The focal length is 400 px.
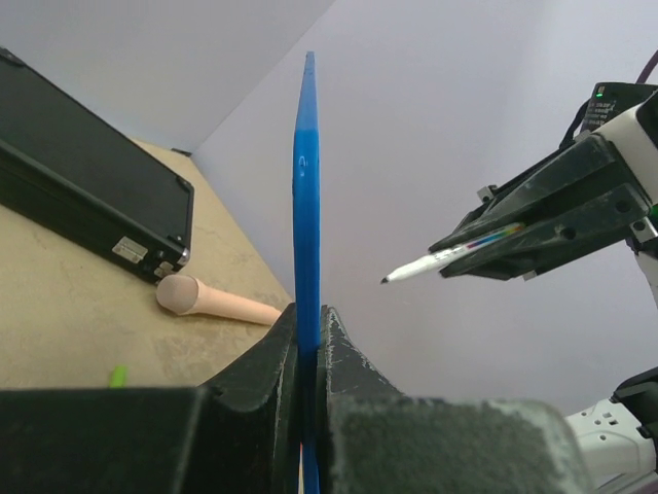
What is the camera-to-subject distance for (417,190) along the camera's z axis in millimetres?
781

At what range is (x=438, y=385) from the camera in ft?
2.49

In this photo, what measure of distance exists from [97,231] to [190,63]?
1.429 ft

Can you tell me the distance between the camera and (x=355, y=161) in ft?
2.70

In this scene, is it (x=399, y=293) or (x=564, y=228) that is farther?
(x=399, y=293)

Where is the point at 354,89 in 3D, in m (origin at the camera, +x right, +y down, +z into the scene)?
(0.038, -0.333, 0.827)

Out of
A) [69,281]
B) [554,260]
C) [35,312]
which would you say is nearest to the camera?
[554,260]

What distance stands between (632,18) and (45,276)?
93.8cm

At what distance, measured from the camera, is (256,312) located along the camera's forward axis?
609mm

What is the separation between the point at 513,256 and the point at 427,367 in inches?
21.07

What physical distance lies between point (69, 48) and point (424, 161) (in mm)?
607

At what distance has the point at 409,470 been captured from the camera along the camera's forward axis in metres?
0.04

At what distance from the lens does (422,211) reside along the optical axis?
0.78 m

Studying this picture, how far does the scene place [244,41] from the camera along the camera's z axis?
774 mm

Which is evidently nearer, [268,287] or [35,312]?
[35,312]

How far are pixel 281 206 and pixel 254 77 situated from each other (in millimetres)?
289

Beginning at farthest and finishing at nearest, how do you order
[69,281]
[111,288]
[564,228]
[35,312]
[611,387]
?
[611,387] > [111,288] > [69,281] > [35,312] > [564,228]

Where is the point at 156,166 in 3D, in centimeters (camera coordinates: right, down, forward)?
(-26.6, -12.5, 59.3)

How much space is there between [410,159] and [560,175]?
1.821 ft

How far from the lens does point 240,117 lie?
0.91 m

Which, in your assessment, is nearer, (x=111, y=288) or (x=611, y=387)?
(x=111, y=288)

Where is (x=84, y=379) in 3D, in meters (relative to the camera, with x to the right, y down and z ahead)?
(-0.219, 0.113, 0.346)

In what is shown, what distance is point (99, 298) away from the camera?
1.381 feet
